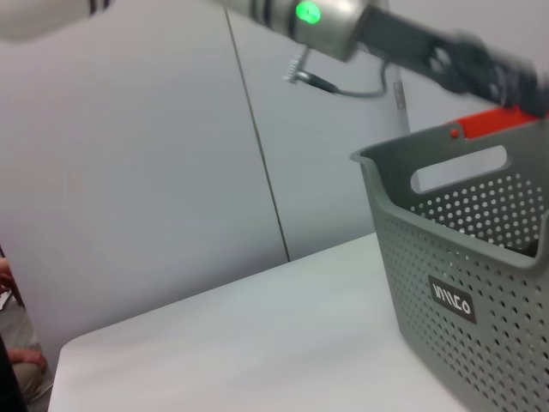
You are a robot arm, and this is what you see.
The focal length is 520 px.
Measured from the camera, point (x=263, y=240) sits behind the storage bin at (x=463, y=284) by 53.2 cm.
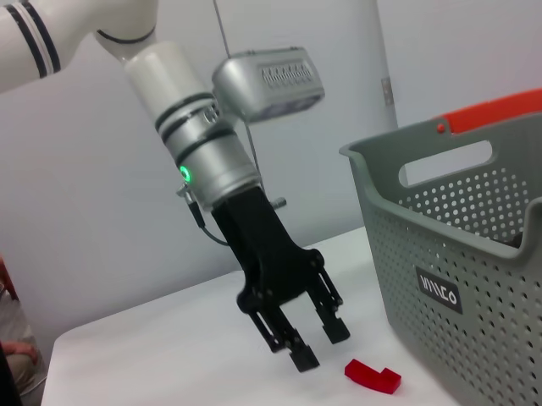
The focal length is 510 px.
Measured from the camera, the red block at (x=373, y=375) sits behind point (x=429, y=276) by 8.1 cm.
